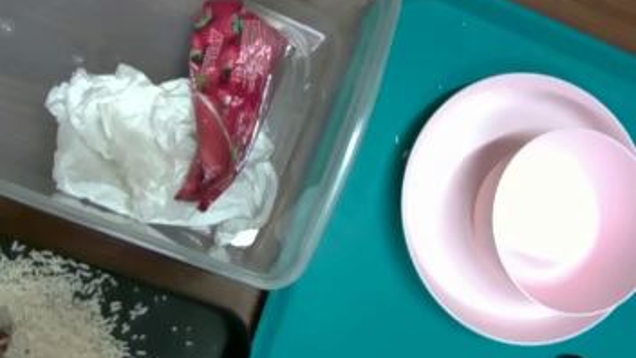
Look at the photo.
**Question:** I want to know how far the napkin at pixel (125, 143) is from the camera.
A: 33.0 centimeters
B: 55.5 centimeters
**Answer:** A

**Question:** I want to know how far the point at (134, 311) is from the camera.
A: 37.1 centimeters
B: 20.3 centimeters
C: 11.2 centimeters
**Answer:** A

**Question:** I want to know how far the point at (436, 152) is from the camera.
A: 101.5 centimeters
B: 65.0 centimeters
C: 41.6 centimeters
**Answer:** C

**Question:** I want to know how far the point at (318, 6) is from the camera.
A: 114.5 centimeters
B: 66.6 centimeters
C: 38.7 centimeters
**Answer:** C

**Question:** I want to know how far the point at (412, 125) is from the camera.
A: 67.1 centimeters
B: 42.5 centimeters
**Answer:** B

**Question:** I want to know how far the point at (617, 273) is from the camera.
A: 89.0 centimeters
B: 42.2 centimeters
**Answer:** B

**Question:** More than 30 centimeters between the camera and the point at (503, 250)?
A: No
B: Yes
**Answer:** B

